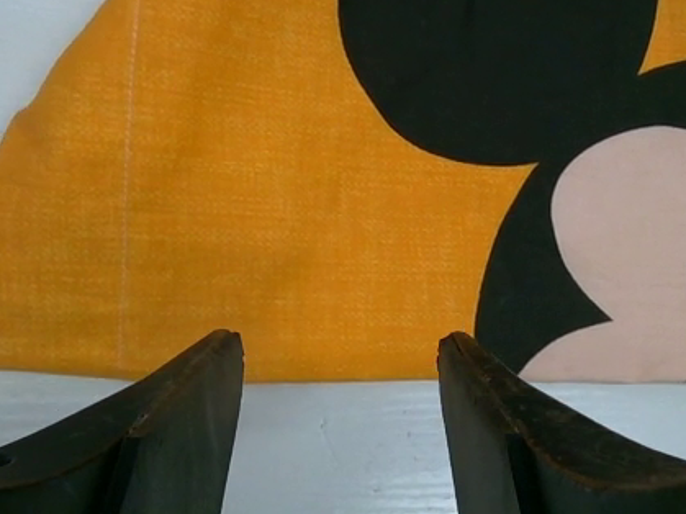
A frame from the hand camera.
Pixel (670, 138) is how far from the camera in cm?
From where the picture was taken, pixel (670, 138) is about 26.2 cm away.

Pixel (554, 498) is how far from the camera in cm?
From where the picture was taken, pixel (554, 498) is about 6.2 cm away.

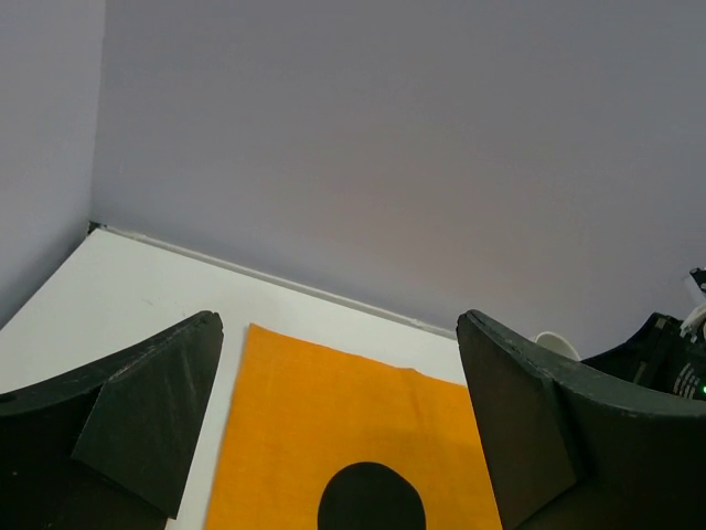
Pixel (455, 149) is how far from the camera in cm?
From where the picture was taken, pixel (455, 149) is about 67.3 cm away.

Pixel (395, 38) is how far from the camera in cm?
From where the picture was taken, pixel (395, 38) is about 57.9 cm away.

